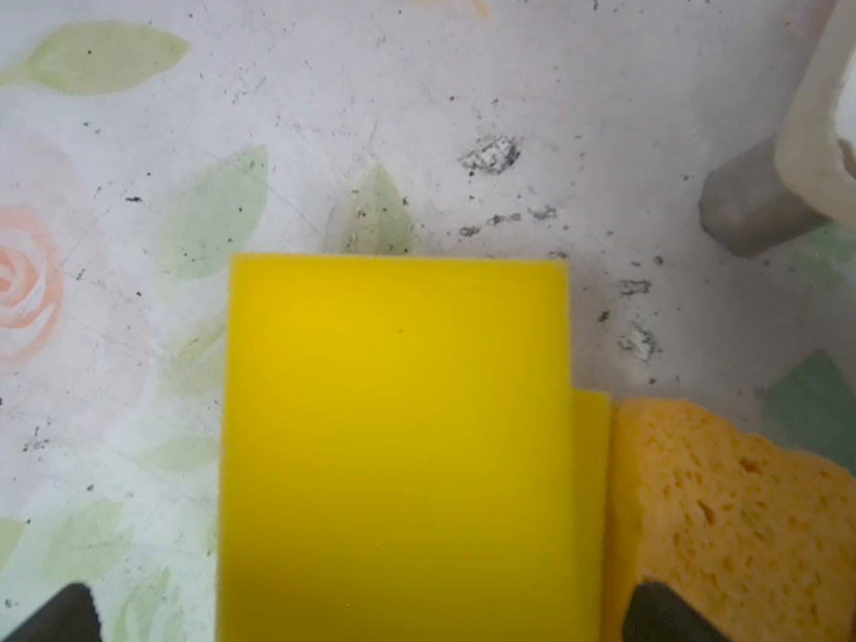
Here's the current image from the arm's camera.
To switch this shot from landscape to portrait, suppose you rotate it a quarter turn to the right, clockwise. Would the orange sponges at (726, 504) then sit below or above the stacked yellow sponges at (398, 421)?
below
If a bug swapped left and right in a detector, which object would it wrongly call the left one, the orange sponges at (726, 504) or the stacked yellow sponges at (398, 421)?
the orange sponges
